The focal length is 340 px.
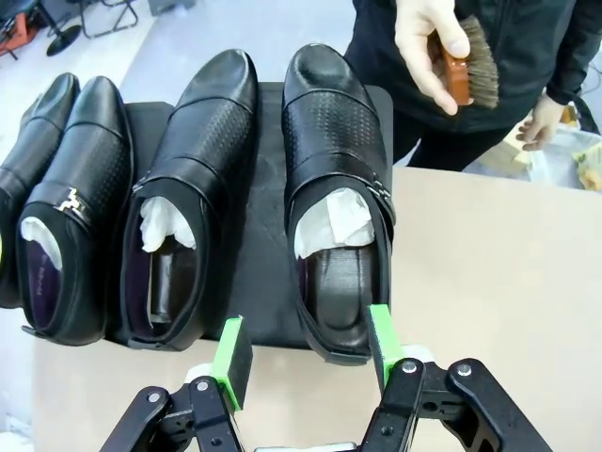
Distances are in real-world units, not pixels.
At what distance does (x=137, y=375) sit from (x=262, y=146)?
0.986ft

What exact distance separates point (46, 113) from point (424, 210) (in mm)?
455

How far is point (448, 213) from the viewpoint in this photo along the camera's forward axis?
1.280 ft

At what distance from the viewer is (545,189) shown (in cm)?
39.2

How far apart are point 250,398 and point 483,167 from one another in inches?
54.86

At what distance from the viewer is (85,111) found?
0.923 ft

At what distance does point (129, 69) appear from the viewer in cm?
175.2

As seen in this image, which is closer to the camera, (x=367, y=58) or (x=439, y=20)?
(x=439, y=20)

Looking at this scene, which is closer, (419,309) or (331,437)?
(331,437)

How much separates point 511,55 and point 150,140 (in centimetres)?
47.1

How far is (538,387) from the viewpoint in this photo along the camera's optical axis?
12.38 inches

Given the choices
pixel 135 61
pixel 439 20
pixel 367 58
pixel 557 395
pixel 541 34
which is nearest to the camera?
pixel 439 20

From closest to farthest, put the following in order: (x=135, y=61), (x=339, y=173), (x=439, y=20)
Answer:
(x=339, y=173) < (x=439, y=20) < (x=135, y=61)

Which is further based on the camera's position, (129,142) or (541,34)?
(541,34)

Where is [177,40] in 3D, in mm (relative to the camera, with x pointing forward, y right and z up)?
(1805, -786, 1199)

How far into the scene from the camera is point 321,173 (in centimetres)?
21.3

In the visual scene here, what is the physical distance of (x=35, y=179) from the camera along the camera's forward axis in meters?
0.267

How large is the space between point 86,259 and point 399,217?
0.333 m

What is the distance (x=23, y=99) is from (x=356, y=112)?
2.747 meters

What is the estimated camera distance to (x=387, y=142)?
0.302 meters

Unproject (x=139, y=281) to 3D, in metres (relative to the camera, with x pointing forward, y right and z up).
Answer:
(0.248, -0.129, -0.039)

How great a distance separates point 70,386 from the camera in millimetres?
346

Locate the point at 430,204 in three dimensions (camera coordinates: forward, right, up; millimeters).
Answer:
(395, 155, 33)
